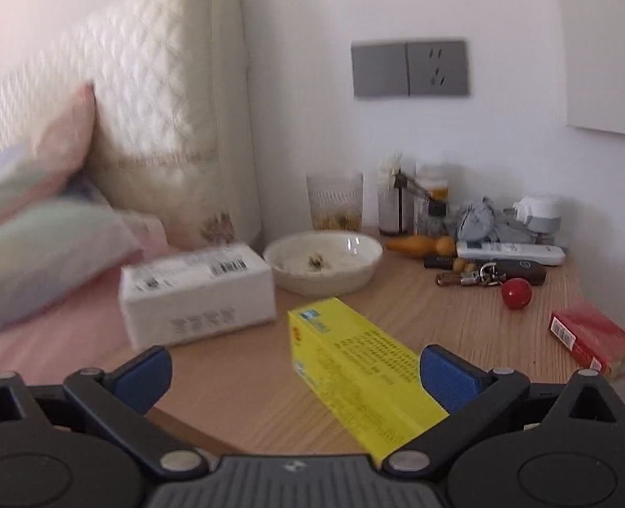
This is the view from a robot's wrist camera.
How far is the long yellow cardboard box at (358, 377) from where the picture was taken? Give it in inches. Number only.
8.0
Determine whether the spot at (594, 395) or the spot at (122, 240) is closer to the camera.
spot at (594, 395)
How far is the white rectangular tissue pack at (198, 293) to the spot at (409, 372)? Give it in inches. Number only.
7.5
